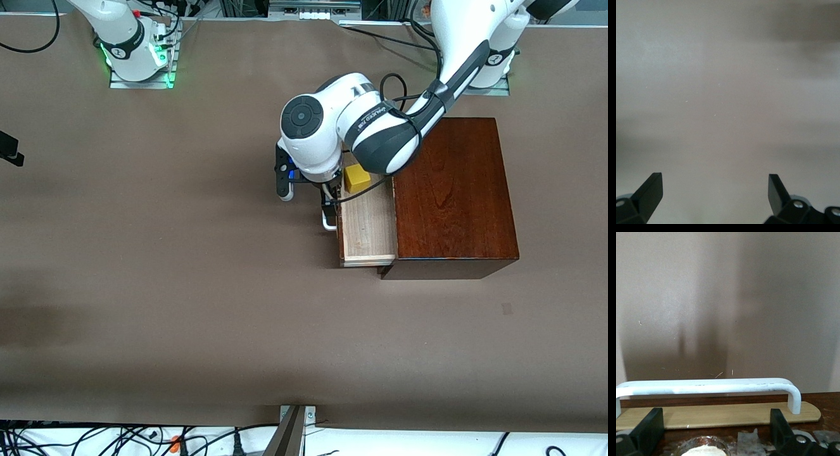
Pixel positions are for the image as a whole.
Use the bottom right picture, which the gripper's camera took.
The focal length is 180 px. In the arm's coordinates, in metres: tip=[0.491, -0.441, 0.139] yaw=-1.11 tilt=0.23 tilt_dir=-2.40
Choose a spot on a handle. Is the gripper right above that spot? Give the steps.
Handle: at (703, 387)
Where the gripper would land: (716, 389)
Error right in the image ~ -0.011 m
Error up in the image ~ 0.025 m
Image right, in the arm's axes = (cos(yaw), sin(yaw)) = (cos(-1.11), sin(-1.11)) = (0.445, -0.896)
Image up, in the arm's axes = (-sin(yaw), cos(yaw)) = (0.896, 0.445)
Move = error right * image right + error up * image up = -0.011 * (0.445, -0.896) + 0.025 * (0.896, 0.445) = (0.018, 0.021) m
Target = tip + move = (0.491, -0.441) + (0.018, 0.021) = (0.509, -0.420) m
Distance to move = sqrt(0.018**2 + 0.021**2) = 0.028 m
Lined up (within 0.02 m)? 0.028 >= 0.02, so no
